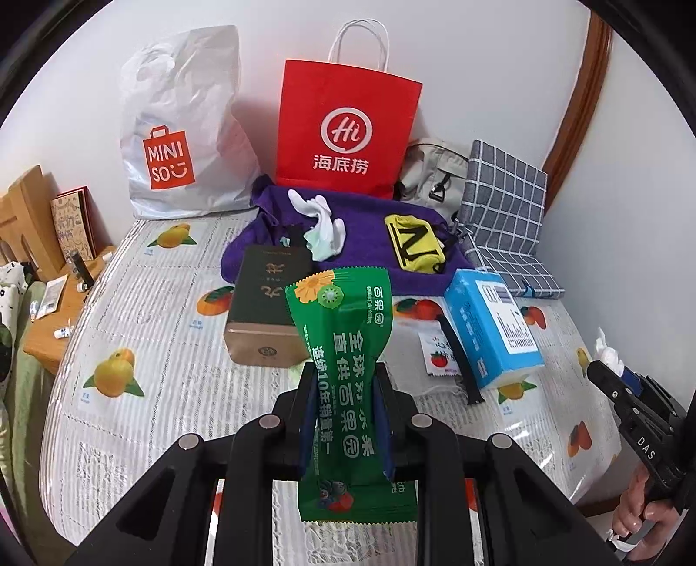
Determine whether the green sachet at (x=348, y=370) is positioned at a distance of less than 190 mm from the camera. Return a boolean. true
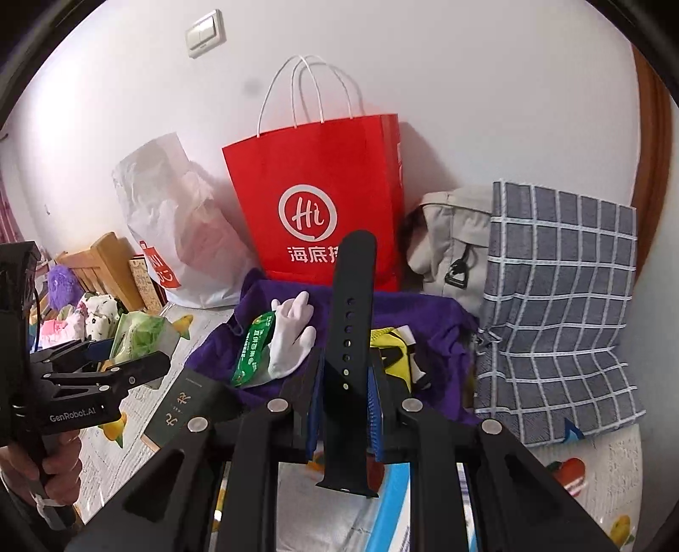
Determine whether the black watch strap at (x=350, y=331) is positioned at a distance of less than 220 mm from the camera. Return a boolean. true
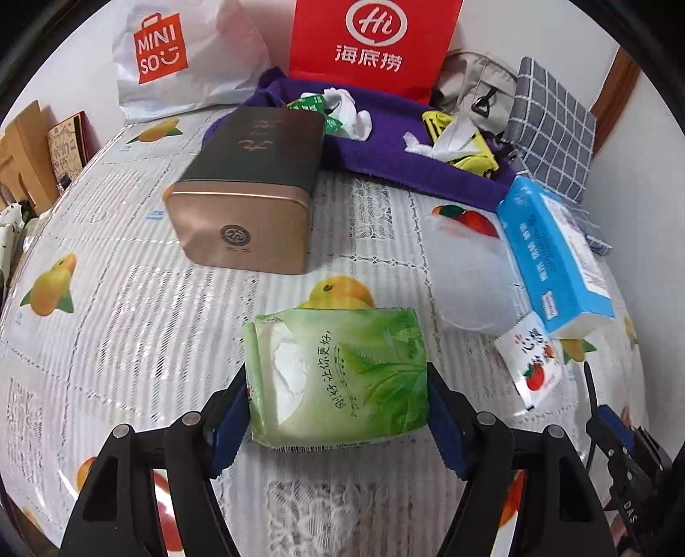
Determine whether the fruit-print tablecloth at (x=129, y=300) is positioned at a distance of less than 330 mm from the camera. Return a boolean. true
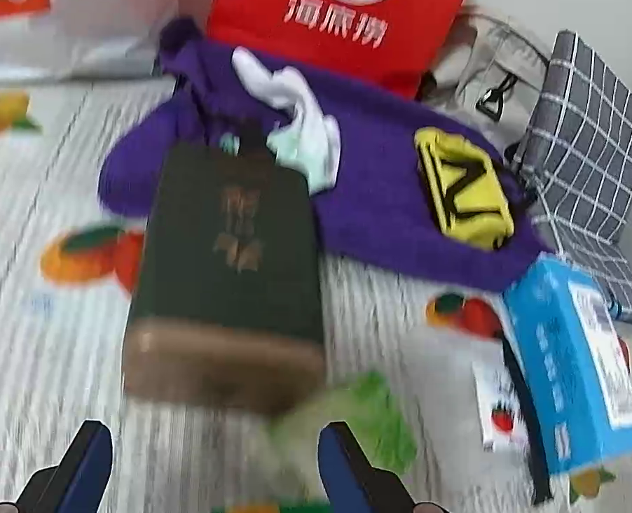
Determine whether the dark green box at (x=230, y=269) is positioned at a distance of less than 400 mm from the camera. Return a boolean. true
